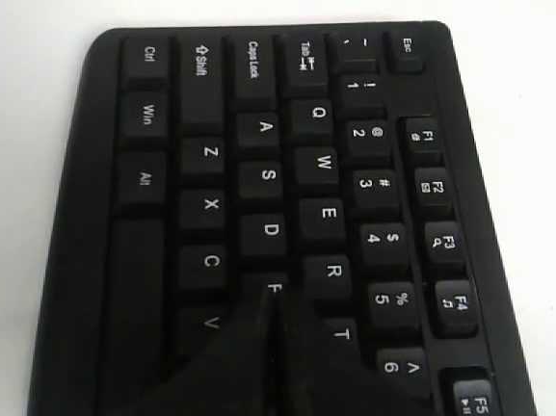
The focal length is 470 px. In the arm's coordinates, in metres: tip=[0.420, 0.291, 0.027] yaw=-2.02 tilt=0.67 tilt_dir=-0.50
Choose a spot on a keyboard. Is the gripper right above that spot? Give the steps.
Keyboard: pixel (167, 116)
Going straight down, the gripper lands at: (268, 347)
Gap right in the picture ≈ -0.035 m
Gap up in the picture ≈ 0.075 m
Picture right, in the arm's axes = (cos(yaw), sin(yaw)) = (cos(-2.02), sin(-2.02)) = (-0.434, -0.901)
Picture up, in the arm's axes = (-sin(yaw), cos(yaw)) = (0.901, -0.434)
Move = gap right · picture right + gap up · picture up = -0.035 · (-0.434, -0.901) + 0.075 · (0.901, -0.434) = (0.083, -0.001) m
New position = tip + move = (0.420, 0.291) + (0.083, -0.001) = (0.503, 0.290) m
Distance to move = √(0.083² + (-0.001)²) = 0.083 m
Lined up (within 0.02 m)? 0.083 ≥ 0.02, so no
